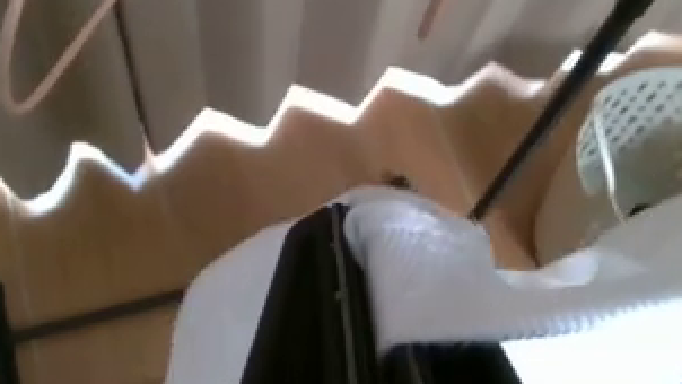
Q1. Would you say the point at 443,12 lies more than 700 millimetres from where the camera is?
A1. yes

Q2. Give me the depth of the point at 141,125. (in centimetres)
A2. Close to 122.9 centimetres.

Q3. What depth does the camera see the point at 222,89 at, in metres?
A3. I'd estimate 1.294 metres.

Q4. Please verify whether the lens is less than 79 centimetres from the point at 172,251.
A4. no

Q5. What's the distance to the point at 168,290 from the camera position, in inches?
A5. 50.1 inches.

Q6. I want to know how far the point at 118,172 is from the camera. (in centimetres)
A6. The depth is 135.5 centimetres.

